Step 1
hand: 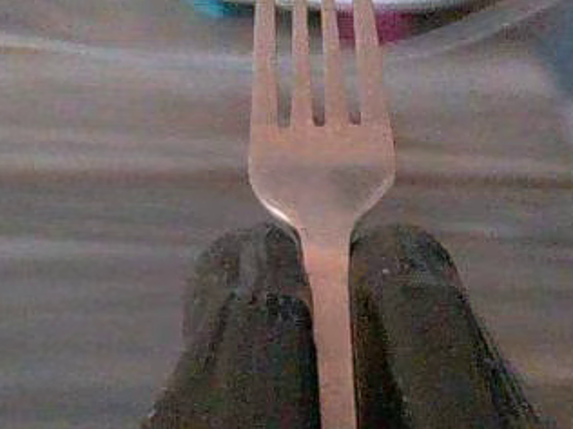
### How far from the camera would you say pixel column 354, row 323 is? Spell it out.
nine centimetres

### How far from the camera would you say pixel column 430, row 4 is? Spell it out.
thirty-nine centimetres

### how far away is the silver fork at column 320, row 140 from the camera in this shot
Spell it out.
twelve centimetres

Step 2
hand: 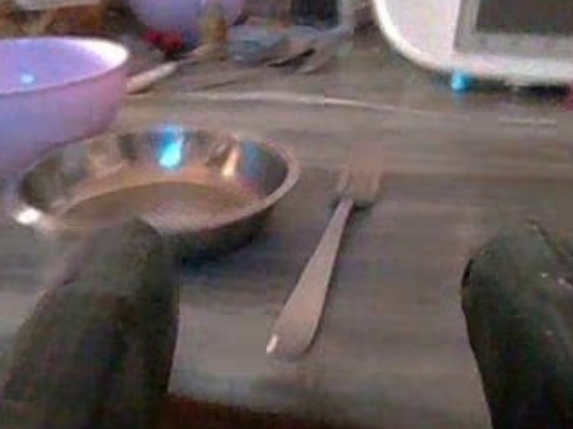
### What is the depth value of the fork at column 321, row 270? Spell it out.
thirty-three centimetres

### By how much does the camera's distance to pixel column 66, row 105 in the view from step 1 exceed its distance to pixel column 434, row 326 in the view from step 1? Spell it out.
twenty-seven centimetres

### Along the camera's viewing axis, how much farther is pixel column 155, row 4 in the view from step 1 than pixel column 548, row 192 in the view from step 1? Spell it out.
fourteen centimetres

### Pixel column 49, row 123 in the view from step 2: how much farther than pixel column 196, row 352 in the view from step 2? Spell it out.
eleven centimetres

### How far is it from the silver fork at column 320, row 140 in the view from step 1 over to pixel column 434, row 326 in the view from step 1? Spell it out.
five centimetres

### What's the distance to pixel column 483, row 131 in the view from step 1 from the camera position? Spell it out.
thirty-four centimetres

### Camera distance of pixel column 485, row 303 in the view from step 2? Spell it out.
nine centimetres

